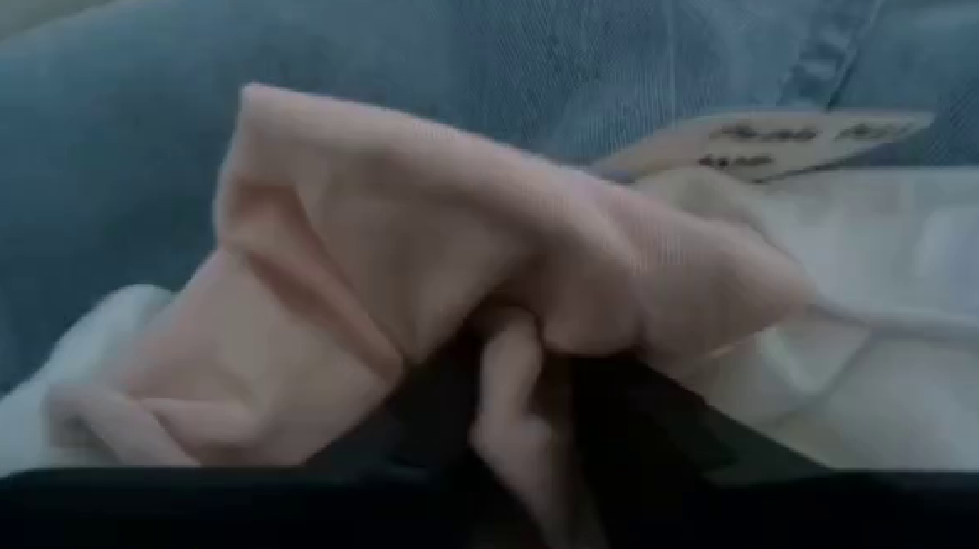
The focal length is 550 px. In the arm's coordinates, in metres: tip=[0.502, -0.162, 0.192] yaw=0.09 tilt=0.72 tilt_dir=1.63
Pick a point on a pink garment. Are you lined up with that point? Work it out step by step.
Pink garment: at (405, 232)
Where the gripper would land, going straight down: (524, 351)
Offset right in the image ≈ -0.022 m
Offset up in the image ≈ 0.015 m
Image right, in the arm's axes = (cos(yaw), sin(yaw)) = (cos(0.09), sin(0.09)) = (0.996, 0.090)
Image up, in the arm's axes = (-sin(yaw), cos(yaw)) = (-0.090, 0.996)
Move = offset right × image right + offset up × image up = -0.022 × (0.996, 0.090) + 0.015 × (-0.090, 0.996) = (-0.023, 0.013) m
Goal = tip + move = (0.502, -0.162) + (-0.023, 0.013) = (0.479, -0.149) m
Distance to move = √((-0.023)² + 0.013²) = 0.026 m
Lined up (within 0.02 m)? 0.026 ≥ 0.02, so no
